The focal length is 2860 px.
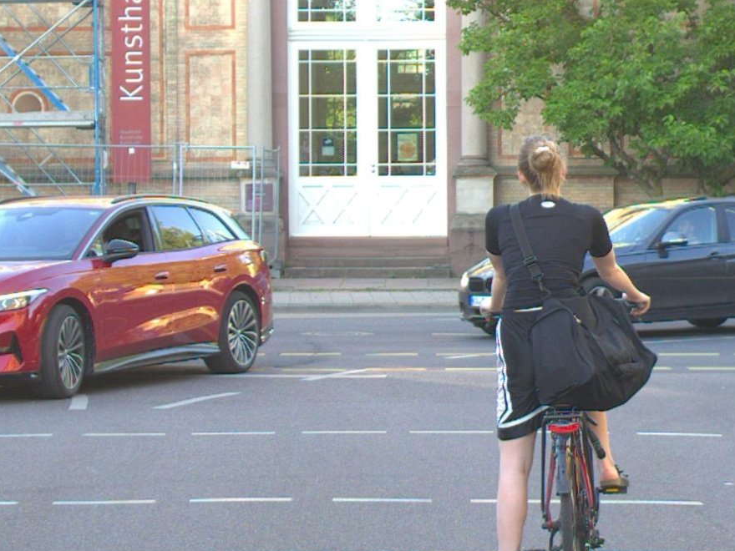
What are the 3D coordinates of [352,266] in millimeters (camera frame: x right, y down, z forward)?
(-247, -149, 46962)

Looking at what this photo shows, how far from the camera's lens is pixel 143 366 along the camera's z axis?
74.1 ft

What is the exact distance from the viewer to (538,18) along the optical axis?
43604mm

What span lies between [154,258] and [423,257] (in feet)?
80.9

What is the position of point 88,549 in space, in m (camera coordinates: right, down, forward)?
(-1.22, 1.20, 12.59)

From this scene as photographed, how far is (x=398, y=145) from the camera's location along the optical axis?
4798 cm

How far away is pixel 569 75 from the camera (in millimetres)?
43091

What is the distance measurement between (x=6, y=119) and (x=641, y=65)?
1032 cm

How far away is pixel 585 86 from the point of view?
1870 inches

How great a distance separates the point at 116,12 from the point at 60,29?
99 centimetres

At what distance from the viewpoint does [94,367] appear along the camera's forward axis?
71.4 ft

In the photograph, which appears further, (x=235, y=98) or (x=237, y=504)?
(x=235, y=98)

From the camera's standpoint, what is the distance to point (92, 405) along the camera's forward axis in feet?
69.8

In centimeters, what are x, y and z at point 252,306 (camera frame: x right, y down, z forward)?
(-97, 26, 2410)

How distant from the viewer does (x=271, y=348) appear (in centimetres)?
2450

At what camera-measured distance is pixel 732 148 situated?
139 ft

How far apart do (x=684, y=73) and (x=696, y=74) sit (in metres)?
0.70

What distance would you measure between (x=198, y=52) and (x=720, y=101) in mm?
9022

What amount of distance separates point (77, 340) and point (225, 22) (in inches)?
1037
